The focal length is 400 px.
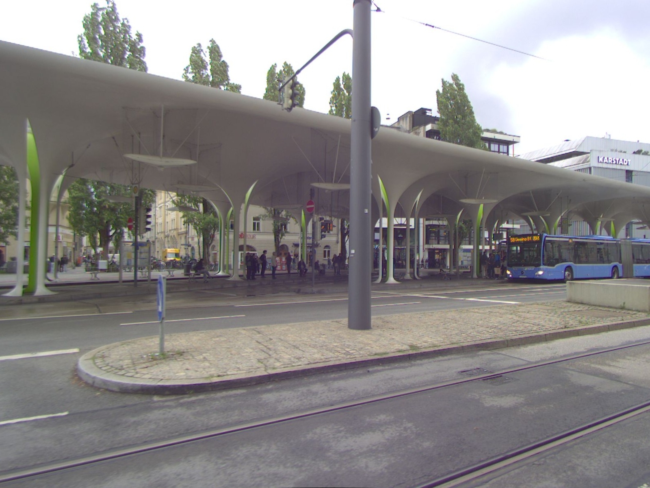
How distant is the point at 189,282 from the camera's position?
1869cm

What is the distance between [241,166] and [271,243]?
107 ft

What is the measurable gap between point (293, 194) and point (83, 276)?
20107mm

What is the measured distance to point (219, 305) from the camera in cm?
1175

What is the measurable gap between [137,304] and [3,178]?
39382 millimetres

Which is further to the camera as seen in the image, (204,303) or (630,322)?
(204,303)

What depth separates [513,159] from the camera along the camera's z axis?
21219mm

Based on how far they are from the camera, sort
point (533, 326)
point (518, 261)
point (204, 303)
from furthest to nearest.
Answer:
point (518, 261)
point (204, 303)
point (533, 326)

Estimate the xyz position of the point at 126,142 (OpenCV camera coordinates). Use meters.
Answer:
(-10.24, -4.99, 20.73)

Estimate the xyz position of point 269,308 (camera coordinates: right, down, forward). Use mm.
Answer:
(-1496, 1662, 10740)

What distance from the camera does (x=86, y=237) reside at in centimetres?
4253

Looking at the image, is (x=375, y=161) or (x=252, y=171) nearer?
(x=375, y=161)

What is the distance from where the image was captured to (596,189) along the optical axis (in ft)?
98.8

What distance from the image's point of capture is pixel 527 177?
25.5m

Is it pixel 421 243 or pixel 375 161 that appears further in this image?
pixel 421 243

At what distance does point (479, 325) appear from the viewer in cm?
724

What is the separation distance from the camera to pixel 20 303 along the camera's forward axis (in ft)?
39.8

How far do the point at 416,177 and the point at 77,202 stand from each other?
3454 centimetres

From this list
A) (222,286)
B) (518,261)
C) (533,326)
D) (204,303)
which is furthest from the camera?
(518,261)

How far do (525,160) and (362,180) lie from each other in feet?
59.9

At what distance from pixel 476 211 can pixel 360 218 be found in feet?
86.6

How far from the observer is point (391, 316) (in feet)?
26.4

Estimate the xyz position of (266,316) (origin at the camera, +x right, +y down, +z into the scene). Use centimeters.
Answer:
(-132, 155, 899)
